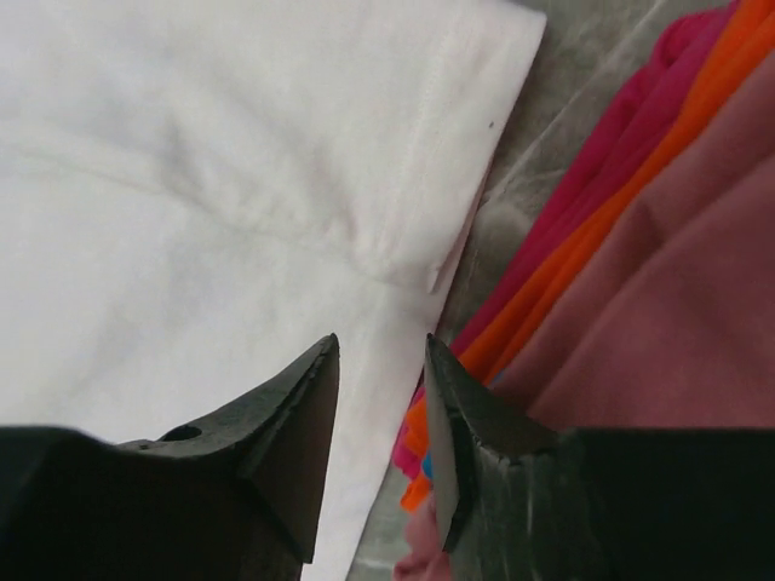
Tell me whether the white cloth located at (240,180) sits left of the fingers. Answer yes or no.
yes
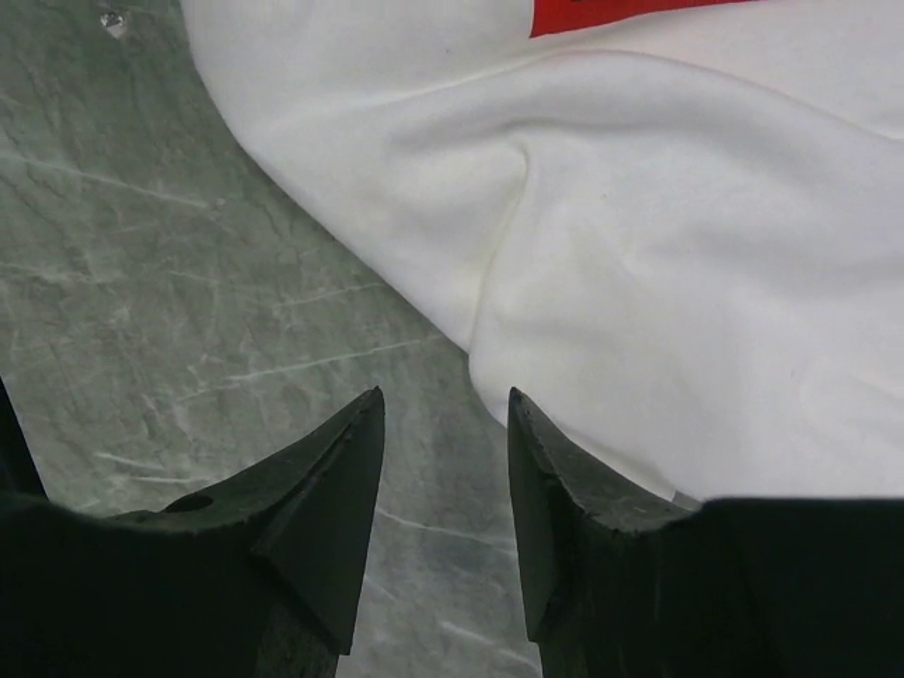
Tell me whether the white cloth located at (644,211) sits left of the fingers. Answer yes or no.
no
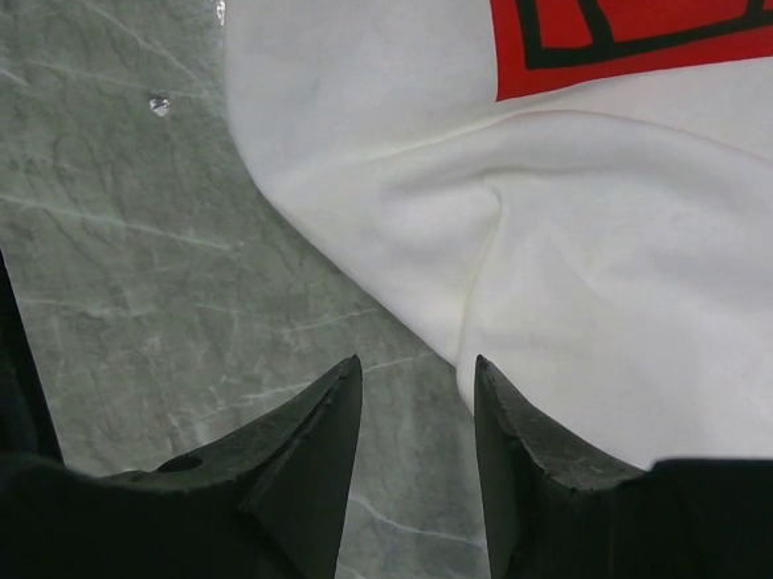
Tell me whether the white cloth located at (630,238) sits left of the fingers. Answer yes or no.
no
